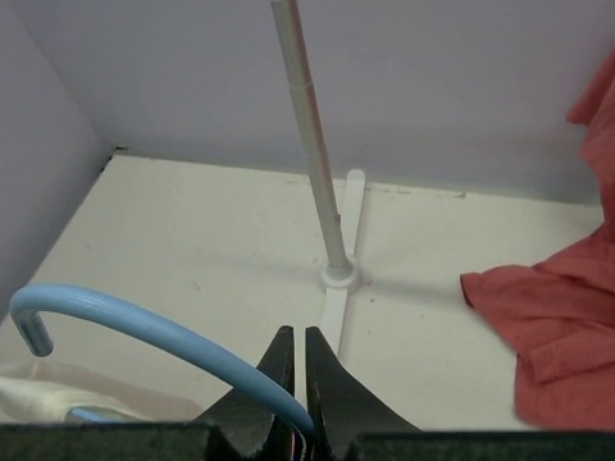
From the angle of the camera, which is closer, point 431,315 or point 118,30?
point 431,315

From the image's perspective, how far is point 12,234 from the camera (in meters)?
0.847

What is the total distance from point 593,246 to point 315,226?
0.385m

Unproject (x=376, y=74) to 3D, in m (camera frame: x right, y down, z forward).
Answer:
(0.092, -0.208, 0.691)

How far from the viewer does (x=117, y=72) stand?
0.850m

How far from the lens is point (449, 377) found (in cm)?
60.2

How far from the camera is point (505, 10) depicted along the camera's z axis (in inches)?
22.45

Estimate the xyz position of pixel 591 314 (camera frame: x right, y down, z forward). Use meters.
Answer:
(0.331, 0.098, 0.578)

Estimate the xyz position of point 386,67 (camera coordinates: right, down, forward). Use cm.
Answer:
(10.3, -21.3, 67.5)

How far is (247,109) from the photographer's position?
0.820 m

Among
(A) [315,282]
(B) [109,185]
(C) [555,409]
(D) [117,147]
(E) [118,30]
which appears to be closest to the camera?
(C) [555,409]

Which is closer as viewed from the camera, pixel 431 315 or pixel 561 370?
pixel 561 370

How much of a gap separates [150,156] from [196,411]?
53.7 centimetres

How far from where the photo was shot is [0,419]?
687 millimetres

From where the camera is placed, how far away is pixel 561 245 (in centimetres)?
68.0

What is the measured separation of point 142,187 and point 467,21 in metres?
0.605

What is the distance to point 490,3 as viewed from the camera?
1.868ft

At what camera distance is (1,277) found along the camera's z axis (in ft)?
2.740

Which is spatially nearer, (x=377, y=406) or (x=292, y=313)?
(x=377, y=406)

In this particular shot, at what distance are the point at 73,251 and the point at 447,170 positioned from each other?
2.075ft

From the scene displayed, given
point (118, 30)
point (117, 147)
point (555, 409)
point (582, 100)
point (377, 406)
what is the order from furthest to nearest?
point (117, 147)
point (118, 30)
point (582, 100)
point (555, 409)
point (377, 406)

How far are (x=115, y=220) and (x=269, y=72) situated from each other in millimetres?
376

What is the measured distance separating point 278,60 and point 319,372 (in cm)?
67.8
